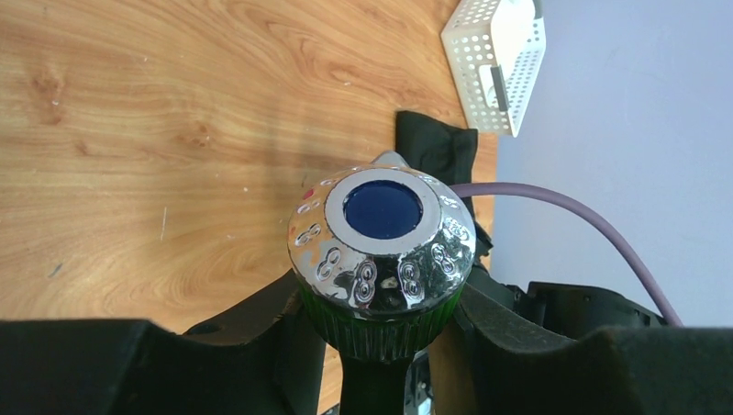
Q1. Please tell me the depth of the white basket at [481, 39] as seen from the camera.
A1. 0.553 m

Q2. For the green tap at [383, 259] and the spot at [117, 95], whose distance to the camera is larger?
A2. The spot at [117, 95]

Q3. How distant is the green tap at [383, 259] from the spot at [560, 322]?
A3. 0.208 m

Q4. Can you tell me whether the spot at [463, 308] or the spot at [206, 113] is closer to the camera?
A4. The spot at [463, 308]

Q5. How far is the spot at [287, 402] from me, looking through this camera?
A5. 0.076 m

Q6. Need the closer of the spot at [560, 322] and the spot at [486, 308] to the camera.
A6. The spot at [486, 308]

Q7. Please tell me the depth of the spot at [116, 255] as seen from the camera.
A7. 0.248 m

